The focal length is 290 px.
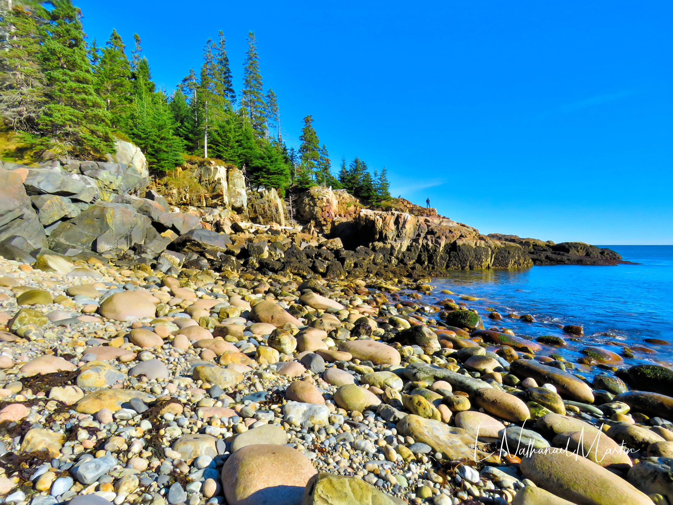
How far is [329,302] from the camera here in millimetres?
9375

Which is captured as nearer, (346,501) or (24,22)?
(346,501)

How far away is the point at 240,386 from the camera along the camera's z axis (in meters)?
3.66

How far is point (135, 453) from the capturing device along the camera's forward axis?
228 centimetres

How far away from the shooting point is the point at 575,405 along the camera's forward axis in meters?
4.42

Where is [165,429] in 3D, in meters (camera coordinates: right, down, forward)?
(-1.53, 1.59, 2.57)

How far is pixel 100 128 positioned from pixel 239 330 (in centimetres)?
1983

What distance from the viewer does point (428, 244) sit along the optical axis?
27.8 metres

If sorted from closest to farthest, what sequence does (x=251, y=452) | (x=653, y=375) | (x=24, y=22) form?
1. (x=251, y=452)
2. (x=653, y=375)
3. (x=24, y=22)

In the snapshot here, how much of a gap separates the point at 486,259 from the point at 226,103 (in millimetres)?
36294

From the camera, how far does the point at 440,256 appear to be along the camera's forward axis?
2741 centimetres

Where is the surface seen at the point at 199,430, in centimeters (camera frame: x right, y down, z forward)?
(-129, 167, 268)

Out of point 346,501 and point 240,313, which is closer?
point 346,501

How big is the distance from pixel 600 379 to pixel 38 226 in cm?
1725

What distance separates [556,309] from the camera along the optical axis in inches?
496

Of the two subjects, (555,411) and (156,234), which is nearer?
(555,411)

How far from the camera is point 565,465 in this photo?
2.47 m

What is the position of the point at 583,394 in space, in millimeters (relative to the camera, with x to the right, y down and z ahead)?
(4095, 2360, 4746)

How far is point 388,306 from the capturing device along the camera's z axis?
10.9 metres

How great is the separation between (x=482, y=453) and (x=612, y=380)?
443 centimetres

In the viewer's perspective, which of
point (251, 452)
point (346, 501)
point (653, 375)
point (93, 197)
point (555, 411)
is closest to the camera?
point (346, 501)

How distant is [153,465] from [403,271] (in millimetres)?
20836

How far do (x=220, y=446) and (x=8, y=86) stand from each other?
25.0m
